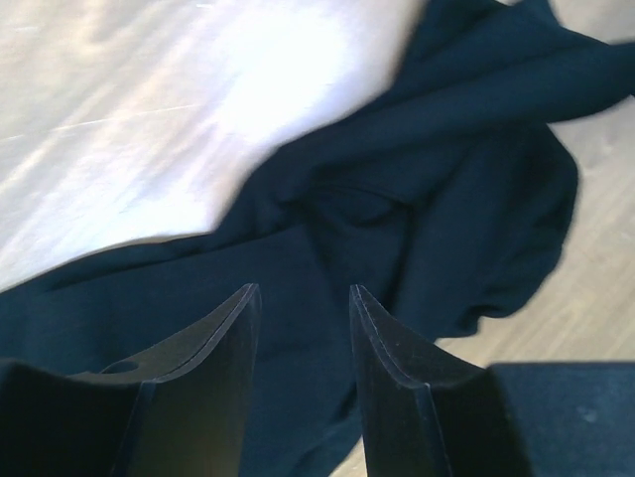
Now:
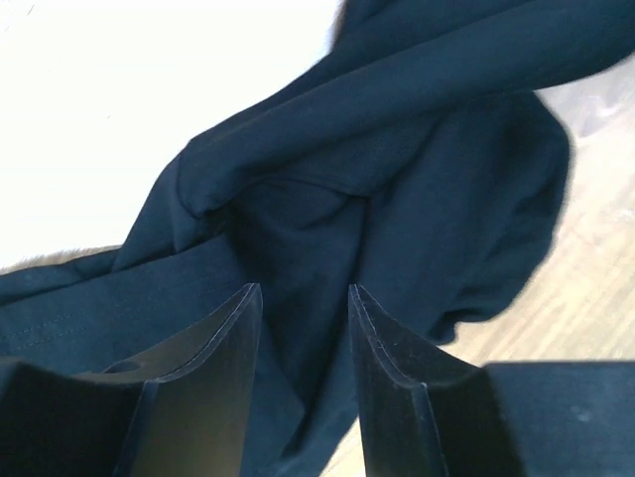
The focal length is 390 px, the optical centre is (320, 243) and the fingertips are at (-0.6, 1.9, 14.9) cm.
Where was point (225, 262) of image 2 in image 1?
[298, 247]
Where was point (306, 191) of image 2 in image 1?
[362, 196]
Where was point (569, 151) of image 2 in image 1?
[577, 179]
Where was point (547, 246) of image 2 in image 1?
[557, 259]
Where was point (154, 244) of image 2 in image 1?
[240, 230]
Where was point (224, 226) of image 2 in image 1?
[302, 216]
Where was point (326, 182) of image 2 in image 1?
[379, 190]
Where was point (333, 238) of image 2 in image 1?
[382, 238]
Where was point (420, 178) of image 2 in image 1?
[455, 192]
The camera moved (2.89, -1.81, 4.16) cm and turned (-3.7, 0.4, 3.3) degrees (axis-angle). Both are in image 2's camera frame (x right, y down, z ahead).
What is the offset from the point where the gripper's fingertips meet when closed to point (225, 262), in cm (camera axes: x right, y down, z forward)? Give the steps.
Same point in image 1: (298, 247)
Lens distortion: small
Without the rotation = (298, 247) rotated by (3.7, -0.4, -3.3) degrees = (295, 223)
Disparity in x = 295 − 225 = 70 px
Pixels from centre = 295 − 320 = -25 px
Depth = (focal length × move right − pixels from centre × move ahead) ÷ disparity = (390 × 2.89 − (-25) × 4.16) ÷ 70 = (1127.1 − (-104)) ÷ 70 = 1231.1 ÷ 70 = 17.6 cm
Right of the camera = (x − centre x) × depth ÷ focal length = (225 − 320) × 17.6 ÷ 390 = -4.3 cm
Down from the camera = (y − centre y) × depth ÷ focal length = (262 − 243) × 17.6 ÷ 390 = 0.9 cm
From the fingertips = (right, down, depth) − fingertips = (-4.3, 0.9, 17.6) − (-0.6, 1.9, 14.9) = (-3.7, -1.0, 2.7) cm
Is that point where the fingertips would close? no
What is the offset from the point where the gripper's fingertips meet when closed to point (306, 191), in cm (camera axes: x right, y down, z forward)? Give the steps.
Same point in image 1: (362, 196)
Lens distortion: small
Without the rotation = (362, 196) rotated by (3.7, -0.4, -3.3) degrees = (356, 168)
Disparity in x = 356 − 306 = 50 px
Pixels from centre = 356 − 320 = 36 px
Depth = (focal length × move right − pixels from centre × move ahead) ÷ disparity = (390 × 2.89 − 36 × 4.16) ÷ 50 = (1127.1 − 149.76) ÷ 50 = 977.34 ÷ 50 = 19.5 cm
Right of the camera = (x − centre x) × depth ÷ focal length = (306 − 320) × 19.5 ÷ 390 = -0.7 cm
Down from the camera = (y − centre y) × depth ÷ focal length = (191 − 243) × 19.5 ÷ 390 = -2.6 cm
From the fingertips = (right, down, depth) − fingertips = (-0.7, -2.6, 19.5) − (-0.6, 1.9, 14.9) = (-0.1, -4.5, 4.6) cm
Is that point where the fingertips would close? no
